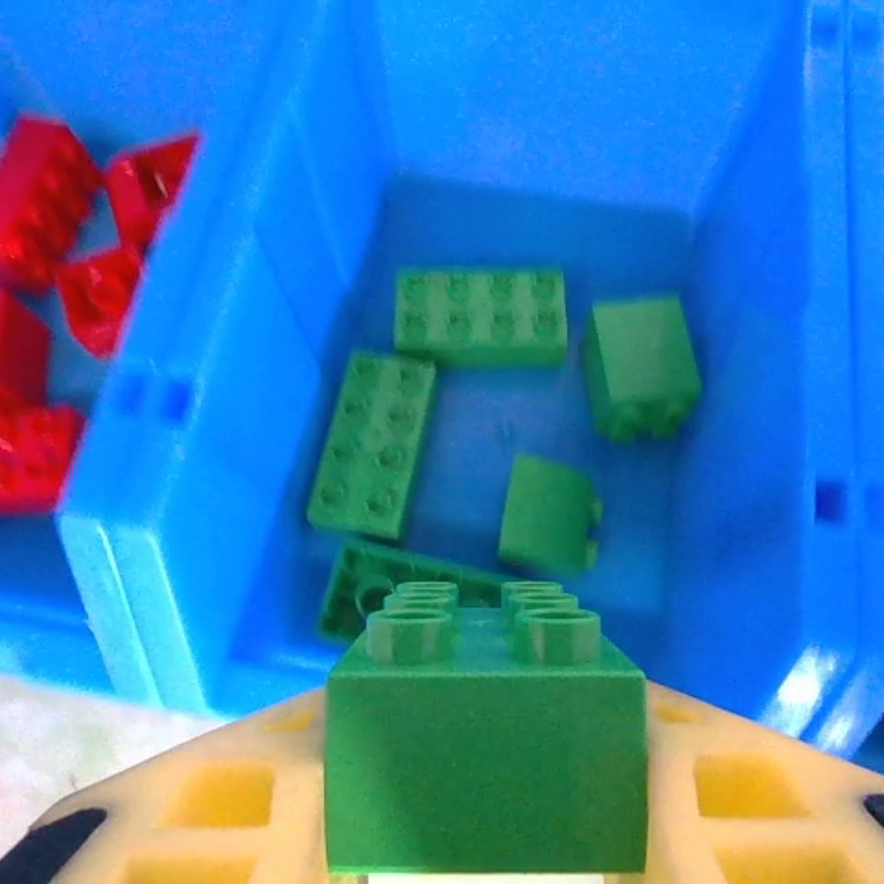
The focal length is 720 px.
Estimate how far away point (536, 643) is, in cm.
7.4
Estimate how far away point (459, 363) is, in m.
0.273
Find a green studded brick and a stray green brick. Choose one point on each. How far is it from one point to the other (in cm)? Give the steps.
Green studded brick: at (487, 737), depth ≈ 6.7 cm
Stray green brick: at (638, 350), depth ≈ 24.8 cm
Difference in the image plane ≈ 8.2 cm
Depth difference = 24.8 - 6.7 = 18.1 cm
Distance = sqrt(difference in the image plane^2 + depth difference^2) = sqrt(8.2^2 + 18.1^2) = 19.9 cm
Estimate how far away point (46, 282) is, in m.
0.285
